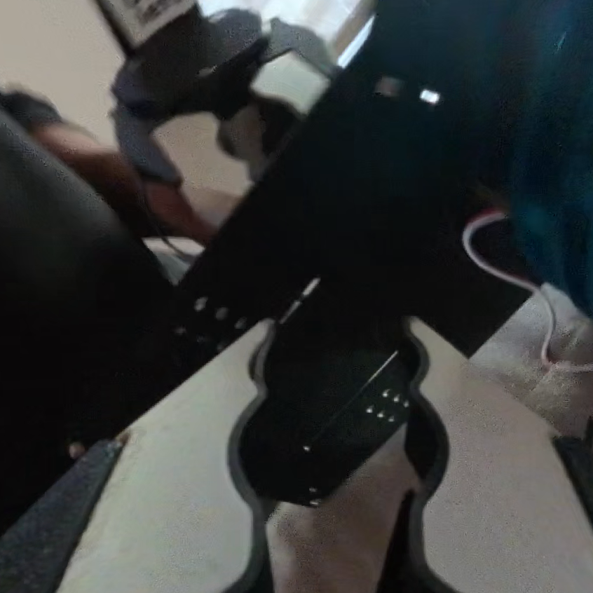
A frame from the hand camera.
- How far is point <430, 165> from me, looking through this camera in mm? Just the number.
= 173
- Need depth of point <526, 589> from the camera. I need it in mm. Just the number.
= 62
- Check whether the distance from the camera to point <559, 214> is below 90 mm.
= No
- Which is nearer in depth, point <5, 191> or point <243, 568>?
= point <243, 568>
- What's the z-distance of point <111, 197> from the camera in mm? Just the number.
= 373
